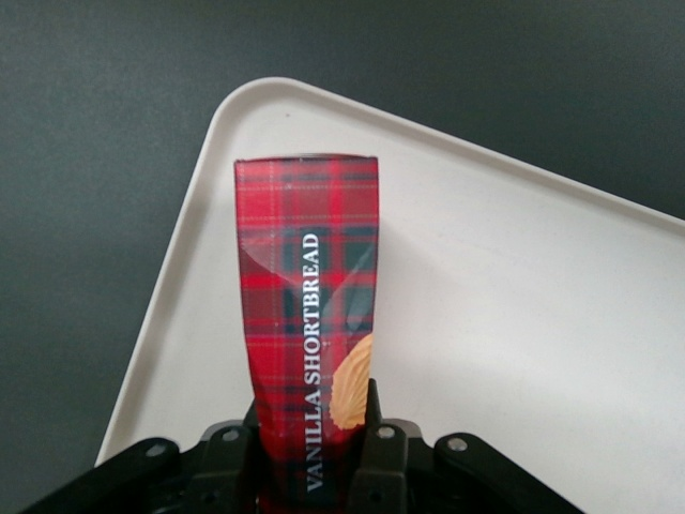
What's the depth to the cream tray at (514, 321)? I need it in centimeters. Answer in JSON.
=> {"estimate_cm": 22.9}
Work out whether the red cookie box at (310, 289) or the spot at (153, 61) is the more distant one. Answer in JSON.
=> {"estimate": "spot at (153, 61)"}
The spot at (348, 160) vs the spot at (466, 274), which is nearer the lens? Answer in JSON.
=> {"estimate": "spot at (348, 160)"}
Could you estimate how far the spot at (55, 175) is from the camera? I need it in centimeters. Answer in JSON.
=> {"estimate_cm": 20.9}
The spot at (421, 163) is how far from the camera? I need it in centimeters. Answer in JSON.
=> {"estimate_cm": 22.6}
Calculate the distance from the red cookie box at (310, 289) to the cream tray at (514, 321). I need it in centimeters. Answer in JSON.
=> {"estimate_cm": 16.1}
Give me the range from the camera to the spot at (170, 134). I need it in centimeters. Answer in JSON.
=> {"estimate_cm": 21.5}
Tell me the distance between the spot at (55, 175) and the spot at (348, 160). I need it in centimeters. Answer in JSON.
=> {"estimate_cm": 18.3}
